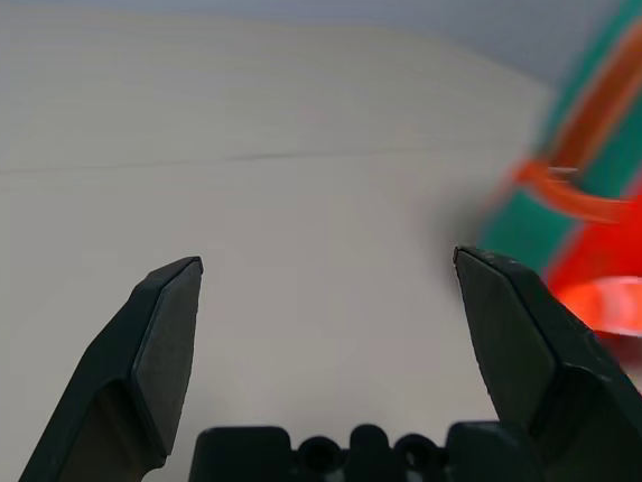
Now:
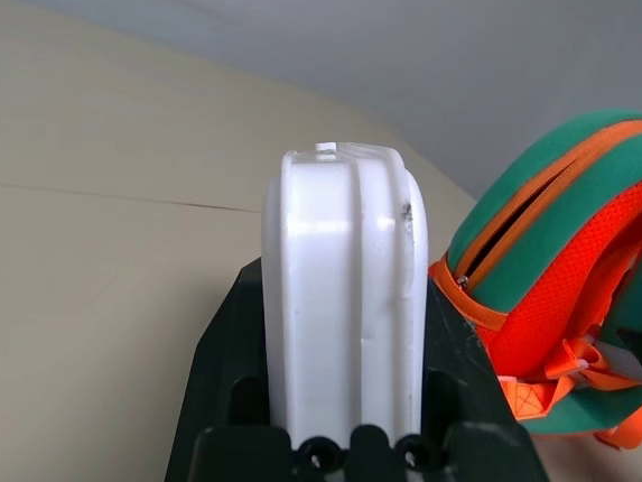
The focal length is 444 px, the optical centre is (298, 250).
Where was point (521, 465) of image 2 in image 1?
on the gripper
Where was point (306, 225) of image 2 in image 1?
moved
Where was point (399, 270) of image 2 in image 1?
moved
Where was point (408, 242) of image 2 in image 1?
moved
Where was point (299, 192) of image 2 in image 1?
moved
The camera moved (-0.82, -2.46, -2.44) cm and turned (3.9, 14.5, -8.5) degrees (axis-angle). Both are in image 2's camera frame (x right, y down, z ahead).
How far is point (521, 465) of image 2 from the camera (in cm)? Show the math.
Match in image 1: it moves with the camera, so can't triangulate
Estimated depth ≈ 6.0 cm
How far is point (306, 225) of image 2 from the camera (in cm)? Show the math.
Match in image 1: it moved, so can't triangulate
Estimated depth ≈ 7.1 cm
